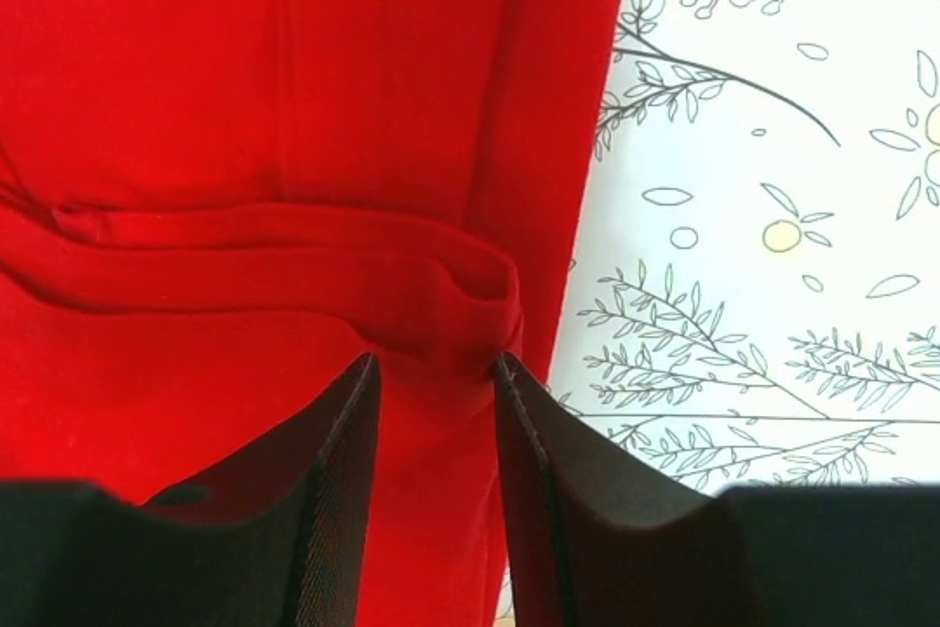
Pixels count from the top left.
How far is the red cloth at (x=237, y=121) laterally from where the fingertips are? Left 0.047 m
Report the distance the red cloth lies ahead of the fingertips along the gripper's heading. 0.051 m
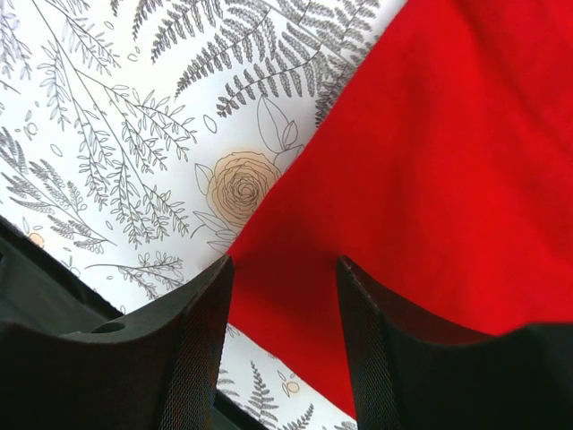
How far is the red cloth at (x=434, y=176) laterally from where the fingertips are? Right 0.062 m
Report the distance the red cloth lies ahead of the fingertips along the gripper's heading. 0.025 m
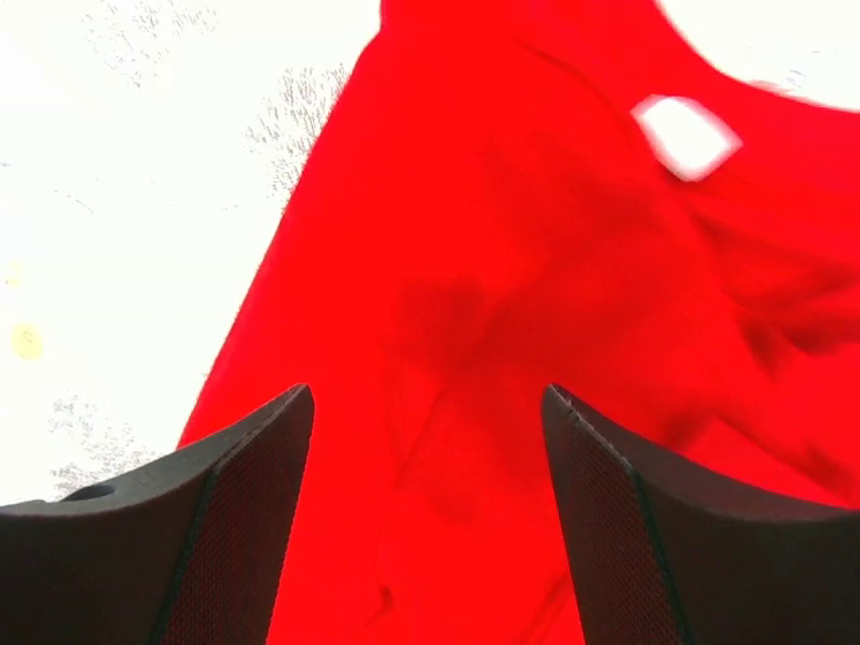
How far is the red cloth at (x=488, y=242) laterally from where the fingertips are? Right 0.022 m
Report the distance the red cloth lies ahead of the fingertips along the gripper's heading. 0.068 m
